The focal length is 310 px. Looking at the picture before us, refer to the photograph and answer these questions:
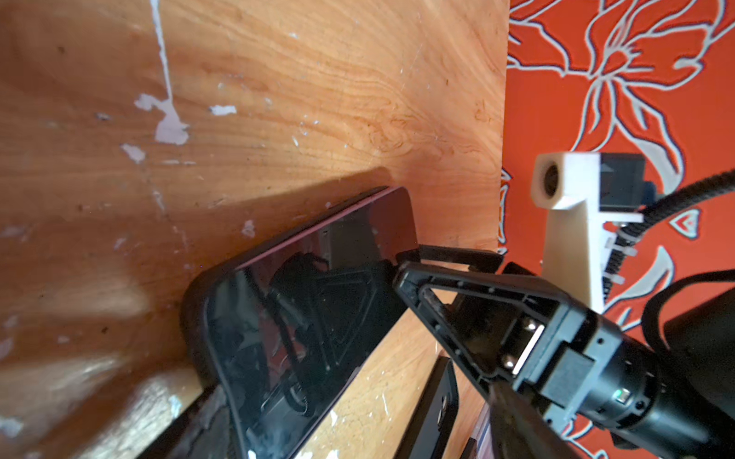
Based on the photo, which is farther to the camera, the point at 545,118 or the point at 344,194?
the point at 545,118

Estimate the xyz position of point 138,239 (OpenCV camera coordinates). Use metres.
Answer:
(-0.070, 0.003, 0.092)

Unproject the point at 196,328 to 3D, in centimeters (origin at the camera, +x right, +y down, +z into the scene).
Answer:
(-5.2, 2.8, 9.3)

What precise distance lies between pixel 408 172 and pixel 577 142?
18.56 inches

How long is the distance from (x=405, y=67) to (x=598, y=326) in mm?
191

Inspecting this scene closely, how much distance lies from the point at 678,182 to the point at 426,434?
530mm

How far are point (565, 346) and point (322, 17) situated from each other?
7.59 inches

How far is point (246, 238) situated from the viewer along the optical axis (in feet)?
0.408

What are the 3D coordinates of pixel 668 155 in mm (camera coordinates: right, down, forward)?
(466, -108, 499)

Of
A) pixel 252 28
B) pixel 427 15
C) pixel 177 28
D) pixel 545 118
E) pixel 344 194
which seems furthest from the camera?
pixel 545 118

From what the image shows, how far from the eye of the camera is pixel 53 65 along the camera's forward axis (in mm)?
73

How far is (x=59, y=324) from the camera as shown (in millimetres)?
78

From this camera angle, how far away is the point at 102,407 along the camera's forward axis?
87 mm

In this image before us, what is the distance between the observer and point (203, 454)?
82 mm

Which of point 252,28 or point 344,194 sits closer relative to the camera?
point 252,28

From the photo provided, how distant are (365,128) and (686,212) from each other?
57.7 cm

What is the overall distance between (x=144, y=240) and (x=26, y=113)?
39 mm

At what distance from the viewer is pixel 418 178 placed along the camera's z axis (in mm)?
261

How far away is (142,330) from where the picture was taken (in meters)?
0.095

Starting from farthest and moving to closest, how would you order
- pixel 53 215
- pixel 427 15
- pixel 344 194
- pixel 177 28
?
1. pixel 427 15
2. pixel 344 194
3. pixel 177 28
4. pixel 53 215

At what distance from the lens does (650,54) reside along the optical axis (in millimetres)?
499

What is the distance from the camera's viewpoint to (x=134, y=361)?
0.093 meters

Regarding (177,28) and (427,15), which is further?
(427,15)
